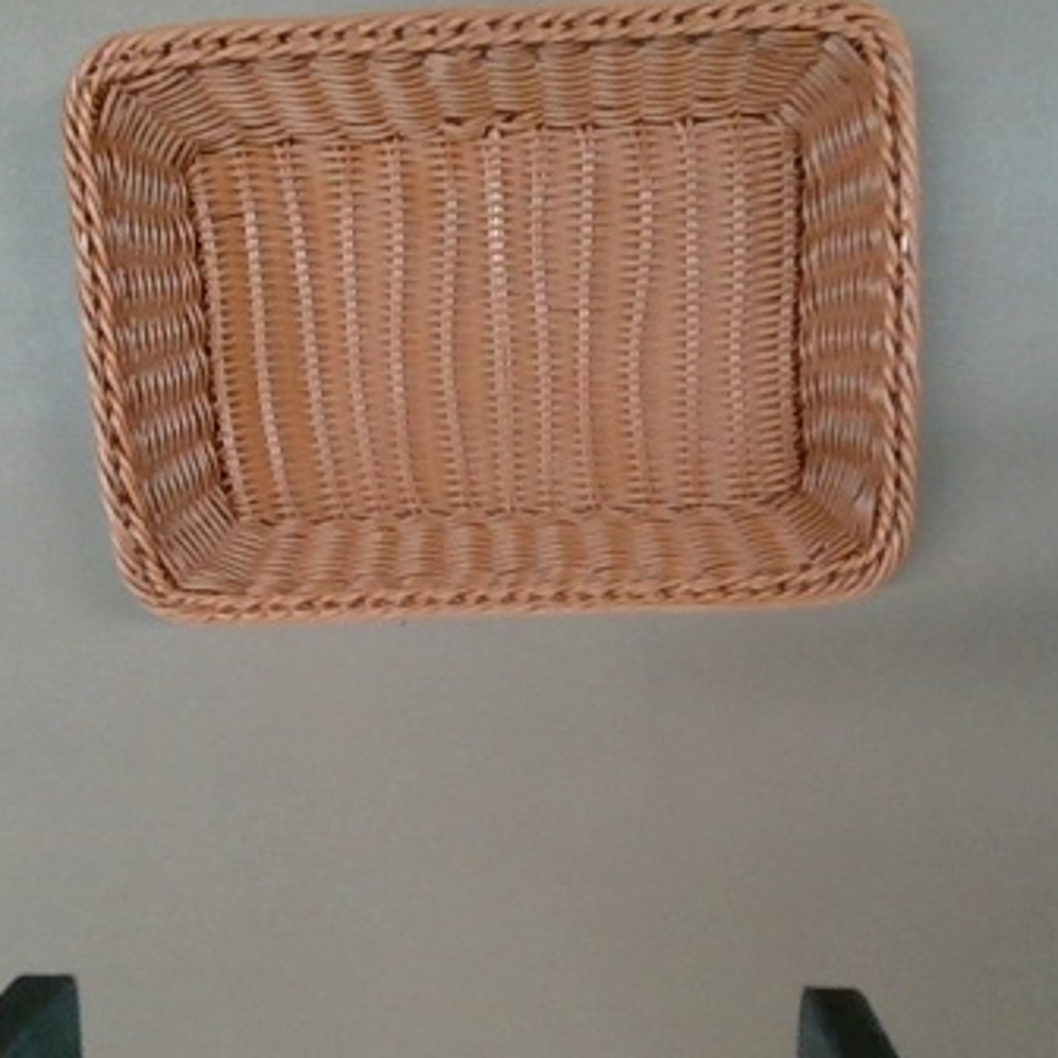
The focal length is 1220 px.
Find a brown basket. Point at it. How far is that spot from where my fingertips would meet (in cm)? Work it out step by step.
Where the fingertips would meet: pixel (443, 1054), depth ~ 16.4 cm
Brown basket: pixel (499, 310), depth ~ 55.6 cm
Ahead = object depth - fingertip depth = 55.6 - 16.4 = 39.2 cm
Right of the fingertips ~ 0.1 cm
Down from the fingertips ~ -19.1 cm
Total distance = sqrt(ahead**2 + right**2 + down**2) = sqrt(39.2**2 + 0.1**2 + (-19.1)**2) = 43.6 cm
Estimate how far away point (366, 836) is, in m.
0.62
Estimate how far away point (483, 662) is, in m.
0.60
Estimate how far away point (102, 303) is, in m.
0.51
